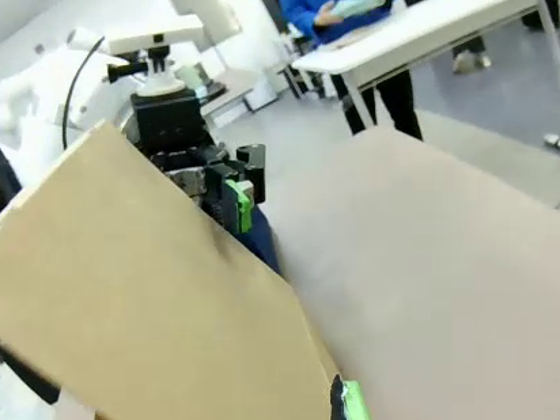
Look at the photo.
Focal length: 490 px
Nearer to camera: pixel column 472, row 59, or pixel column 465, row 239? pixel column 465, row 239
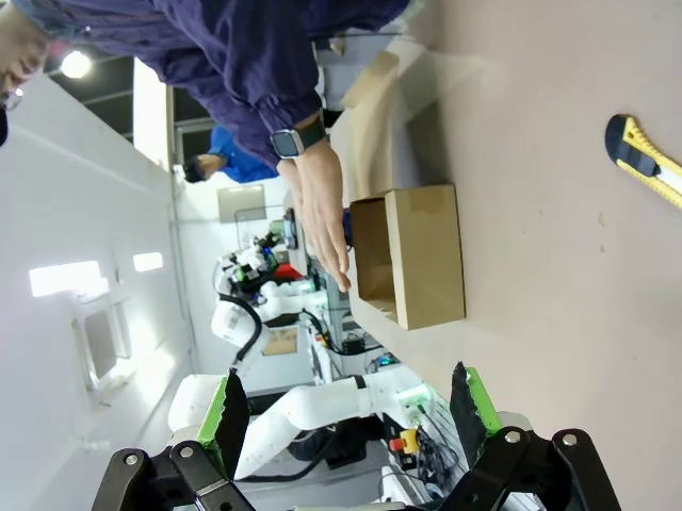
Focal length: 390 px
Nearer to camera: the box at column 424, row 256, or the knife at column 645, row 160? the knife
